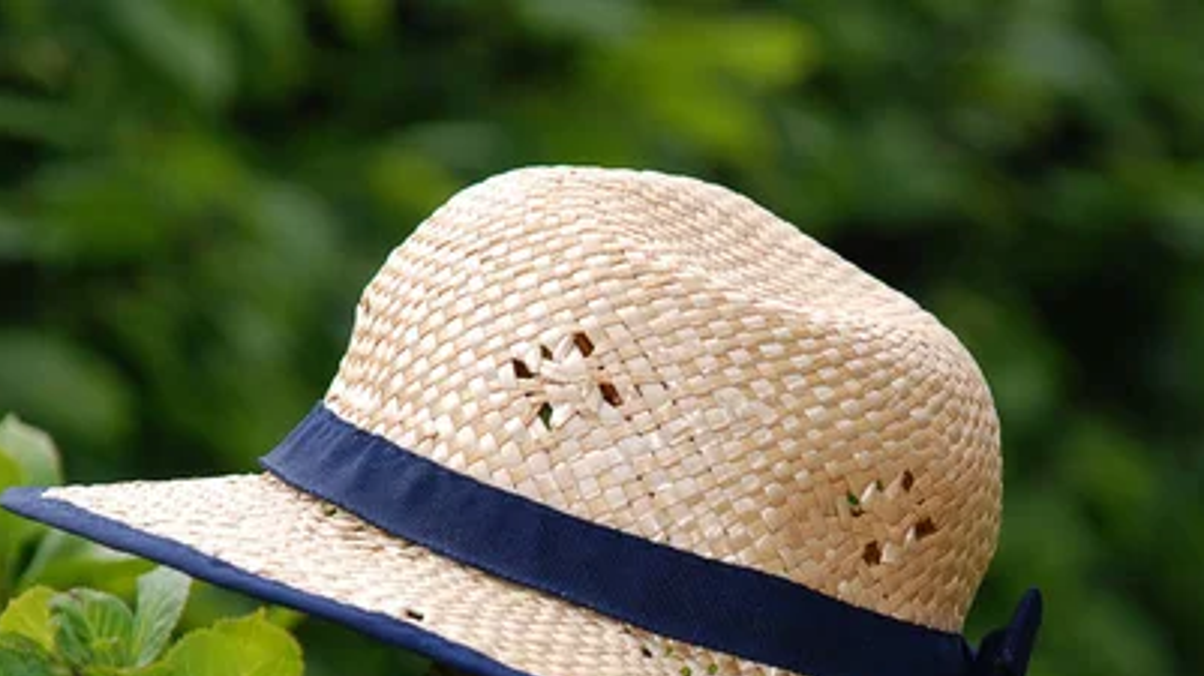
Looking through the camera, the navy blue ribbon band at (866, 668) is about 41.2 inches away.
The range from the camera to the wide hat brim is 38.4 inches.
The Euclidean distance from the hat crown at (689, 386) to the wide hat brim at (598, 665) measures 3.9 inches.
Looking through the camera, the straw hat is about 40.6 inches away.
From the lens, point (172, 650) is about 41.2 inches away.
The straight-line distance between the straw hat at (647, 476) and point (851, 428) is 2.3 inches.
